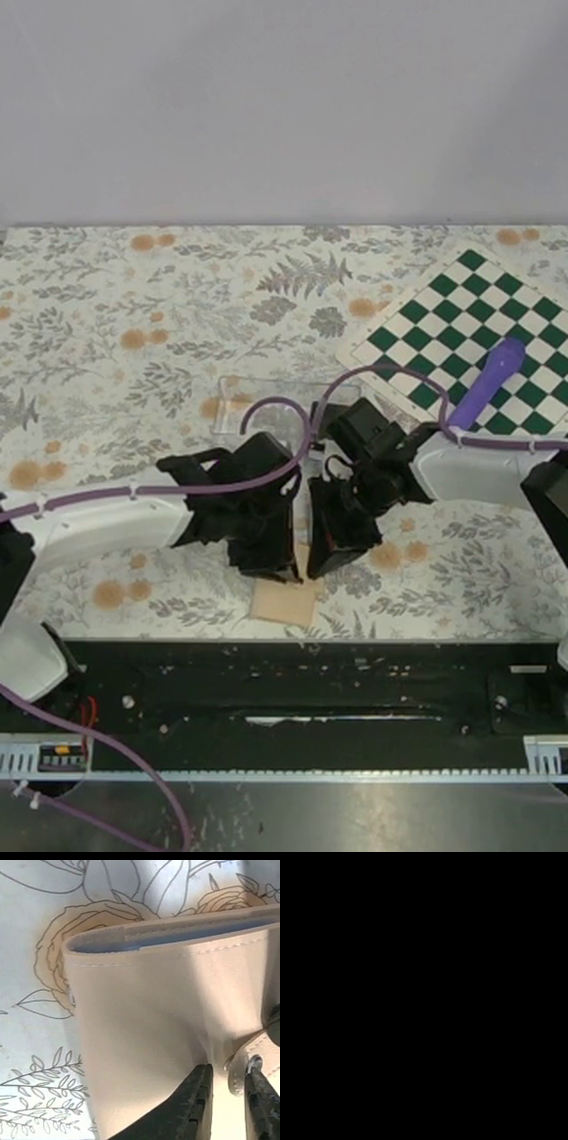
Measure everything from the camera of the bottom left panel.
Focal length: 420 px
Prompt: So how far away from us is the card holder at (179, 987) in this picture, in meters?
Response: 0.125 meters or so.

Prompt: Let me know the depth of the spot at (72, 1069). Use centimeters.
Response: Close to 15.6 centimeters.

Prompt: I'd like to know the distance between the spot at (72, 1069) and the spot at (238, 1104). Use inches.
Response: Close to 2.5 inches.

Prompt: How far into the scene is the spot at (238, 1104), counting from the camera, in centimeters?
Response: Around 16.4 centimeters.

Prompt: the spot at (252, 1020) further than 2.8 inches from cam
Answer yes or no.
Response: Yes

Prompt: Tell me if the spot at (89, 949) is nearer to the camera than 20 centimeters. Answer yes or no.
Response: Yes

